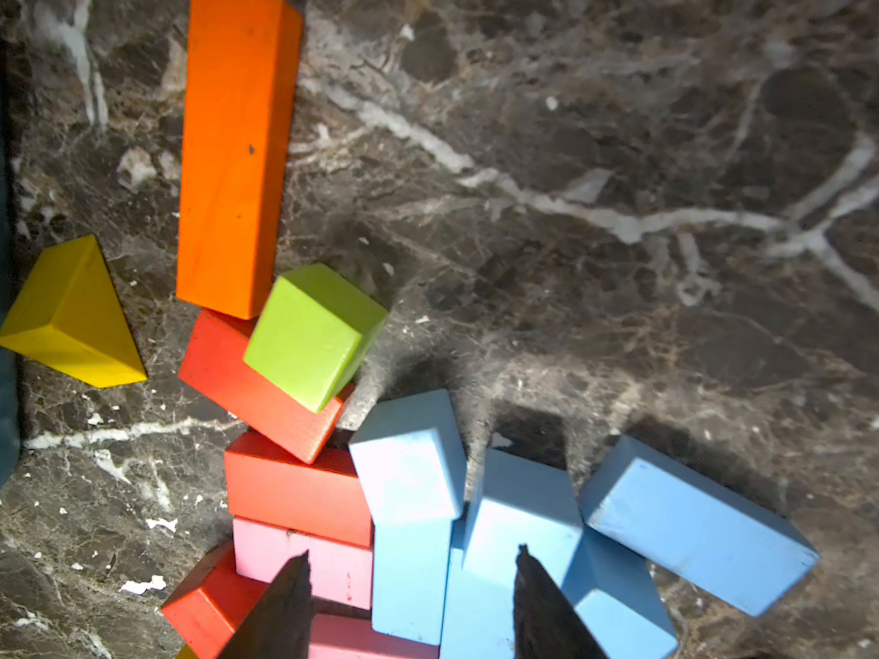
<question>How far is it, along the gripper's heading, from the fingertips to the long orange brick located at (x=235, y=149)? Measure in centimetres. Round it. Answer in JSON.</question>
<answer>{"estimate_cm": 7}</answer>
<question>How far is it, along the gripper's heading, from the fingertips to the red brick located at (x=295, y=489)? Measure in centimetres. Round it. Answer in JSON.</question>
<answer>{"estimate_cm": 5}</answer>
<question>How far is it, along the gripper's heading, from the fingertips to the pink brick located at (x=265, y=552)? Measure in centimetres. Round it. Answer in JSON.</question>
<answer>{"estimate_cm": 5}</answer>
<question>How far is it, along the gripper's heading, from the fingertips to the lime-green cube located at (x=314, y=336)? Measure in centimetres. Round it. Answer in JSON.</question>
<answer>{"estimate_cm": 4}</answer>
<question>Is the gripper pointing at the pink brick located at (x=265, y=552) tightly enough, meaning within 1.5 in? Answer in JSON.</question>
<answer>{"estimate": false}</answer>
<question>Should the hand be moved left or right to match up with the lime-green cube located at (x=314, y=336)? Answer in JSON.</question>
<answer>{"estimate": "left"}</answer>
